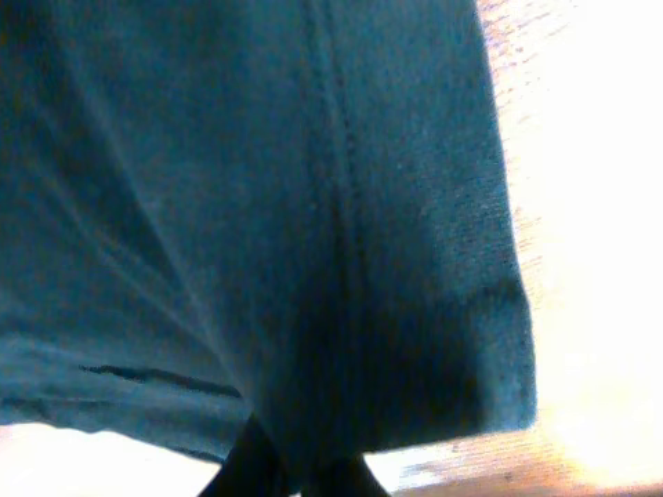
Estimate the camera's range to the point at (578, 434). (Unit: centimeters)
15.3 centimeters
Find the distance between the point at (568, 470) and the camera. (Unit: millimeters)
164 millimeters
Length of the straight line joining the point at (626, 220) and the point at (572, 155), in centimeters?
2.2 centimeters
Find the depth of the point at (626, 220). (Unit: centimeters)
11.3 centimeters
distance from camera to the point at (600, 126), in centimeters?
10.3 centimeters
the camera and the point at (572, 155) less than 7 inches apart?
Yes
